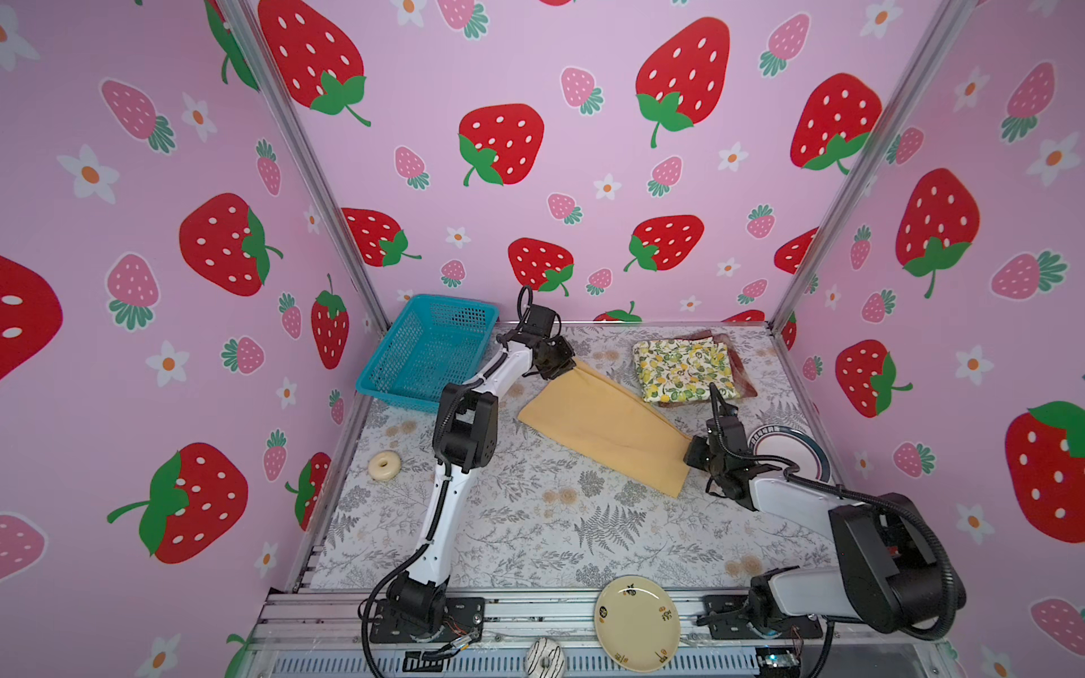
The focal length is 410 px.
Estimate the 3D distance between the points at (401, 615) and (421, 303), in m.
0.77
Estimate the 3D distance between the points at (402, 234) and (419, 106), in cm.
31.1
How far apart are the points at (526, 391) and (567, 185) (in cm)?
51.8
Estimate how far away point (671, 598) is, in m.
0.78
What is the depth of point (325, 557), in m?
0.83
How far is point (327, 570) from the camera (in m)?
0.81
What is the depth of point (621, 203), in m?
0.99
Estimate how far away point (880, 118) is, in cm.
83.9
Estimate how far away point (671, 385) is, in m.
1.03
